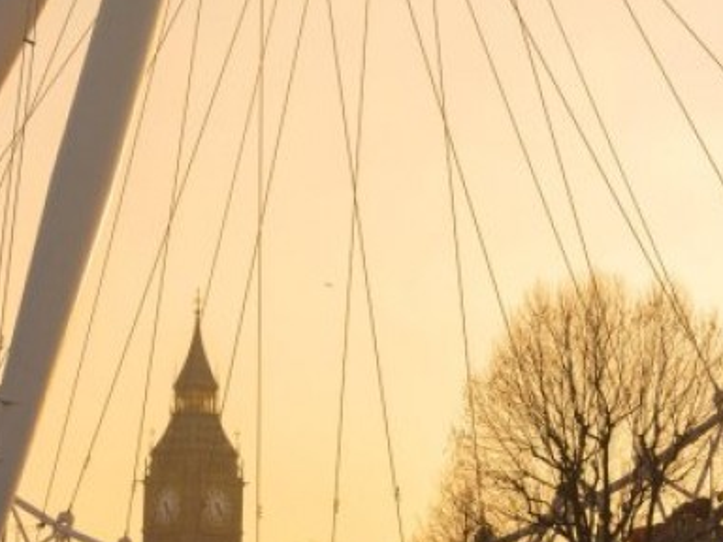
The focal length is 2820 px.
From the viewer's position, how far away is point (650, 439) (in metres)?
67.3

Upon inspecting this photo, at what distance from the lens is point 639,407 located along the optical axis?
217ft

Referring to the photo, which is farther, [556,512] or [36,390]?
[556,512]

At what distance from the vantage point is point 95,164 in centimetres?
5065

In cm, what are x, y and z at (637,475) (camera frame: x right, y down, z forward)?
(596, 442, 6136)

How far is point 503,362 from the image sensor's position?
69321mm

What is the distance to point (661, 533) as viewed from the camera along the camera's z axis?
66539 mm

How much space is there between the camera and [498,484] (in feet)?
220

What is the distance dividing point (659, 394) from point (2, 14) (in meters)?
21.4

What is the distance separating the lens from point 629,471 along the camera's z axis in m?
66.9

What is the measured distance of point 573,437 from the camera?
216 ft

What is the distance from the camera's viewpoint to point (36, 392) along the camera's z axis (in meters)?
52.2

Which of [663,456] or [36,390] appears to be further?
[663,456]

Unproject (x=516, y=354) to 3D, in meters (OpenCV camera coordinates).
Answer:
(3.75, 2.03, 68.46)

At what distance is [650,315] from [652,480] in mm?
9782

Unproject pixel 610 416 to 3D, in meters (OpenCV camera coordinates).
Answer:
(5.52, 3.23, 62.79)

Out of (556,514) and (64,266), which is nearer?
(64,266)

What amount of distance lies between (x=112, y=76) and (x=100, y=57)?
1.32 feet

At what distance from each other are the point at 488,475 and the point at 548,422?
3.61m

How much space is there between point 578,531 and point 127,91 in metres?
16.2

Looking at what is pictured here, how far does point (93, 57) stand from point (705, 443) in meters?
23.6
